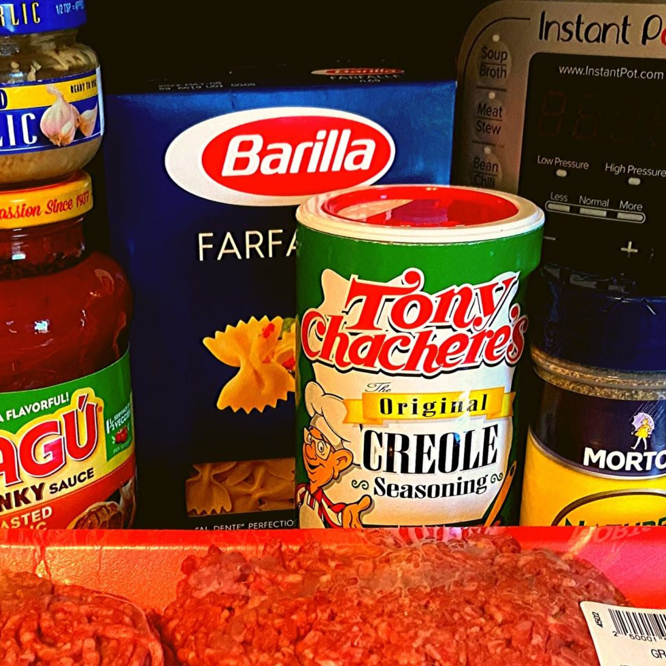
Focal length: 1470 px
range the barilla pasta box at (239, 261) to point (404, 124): 66 mm
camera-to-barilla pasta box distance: 463 mm
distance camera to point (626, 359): 412 mm
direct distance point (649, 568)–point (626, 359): 60 mm
